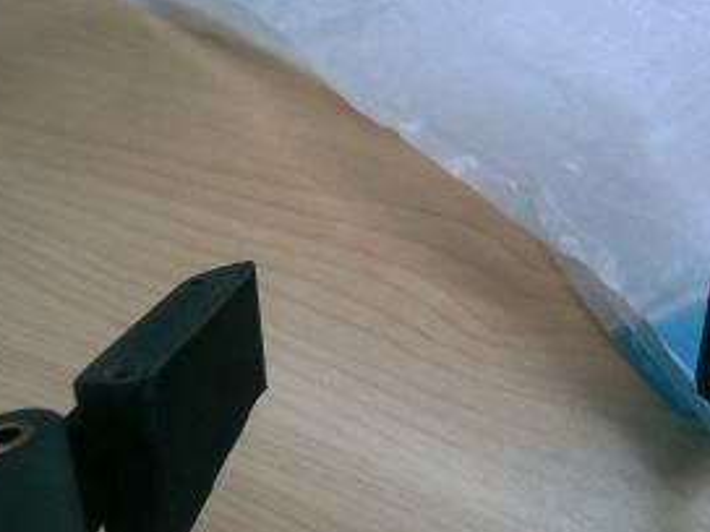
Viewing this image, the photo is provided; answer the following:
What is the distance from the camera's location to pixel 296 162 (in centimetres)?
23.4

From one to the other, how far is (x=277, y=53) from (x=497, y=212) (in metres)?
0.179

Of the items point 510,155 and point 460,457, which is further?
point 510,155

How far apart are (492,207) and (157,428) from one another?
0.467ft

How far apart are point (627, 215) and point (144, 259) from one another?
0.168 m

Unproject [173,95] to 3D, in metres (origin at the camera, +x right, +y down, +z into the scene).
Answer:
(-0.092, -0.088, 0.304)

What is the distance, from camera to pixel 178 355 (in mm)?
74

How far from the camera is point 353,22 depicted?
314 mm

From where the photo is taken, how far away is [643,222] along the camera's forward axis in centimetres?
16.1

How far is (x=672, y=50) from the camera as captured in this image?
0.220m

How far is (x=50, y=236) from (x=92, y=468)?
0.199m

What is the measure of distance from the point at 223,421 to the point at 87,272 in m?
0.156

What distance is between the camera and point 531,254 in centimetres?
17.0

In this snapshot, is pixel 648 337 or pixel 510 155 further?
pixel 510 155

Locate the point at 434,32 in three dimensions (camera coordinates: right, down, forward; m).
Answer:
(0.041, -0.118, 0.282)

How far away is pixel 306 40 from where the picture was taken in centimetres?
31.0

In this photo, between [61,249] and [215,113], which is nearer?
[61,249]

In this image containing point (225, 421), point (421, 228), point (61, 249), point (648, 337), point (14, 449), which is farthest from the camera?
point (61, 249)

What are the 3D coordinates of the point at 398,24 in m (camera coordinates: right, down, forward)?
(0.023, -0.128, 0.297)

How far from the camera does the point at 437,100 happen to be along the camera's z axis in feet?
0.786

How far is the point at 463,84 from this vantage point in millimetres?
243

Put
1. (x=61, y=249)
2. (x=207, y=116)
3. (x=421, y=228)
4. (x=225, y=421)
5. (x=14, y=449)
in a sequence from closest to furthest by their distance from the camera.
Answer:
(x=14, y=449), (x=225, y=421), (x=421, y=228), (x=61, y=249), (x=207, y=116)

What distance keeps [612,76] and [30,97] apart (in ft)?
1.029
